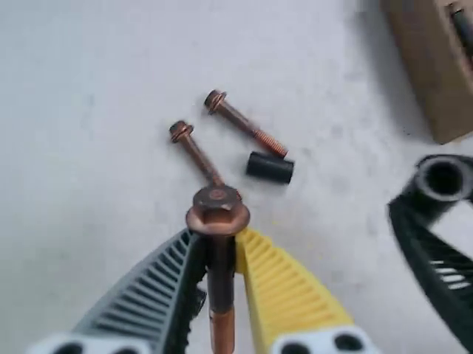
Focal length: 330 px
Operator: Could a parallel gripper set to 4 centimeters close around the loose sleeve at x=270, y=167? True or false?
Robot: True
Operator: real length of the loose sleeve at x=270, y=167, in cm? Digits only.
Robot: 3.3
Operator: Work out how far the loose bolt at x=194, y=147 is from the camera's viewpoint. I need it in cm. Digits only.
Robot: 25.3
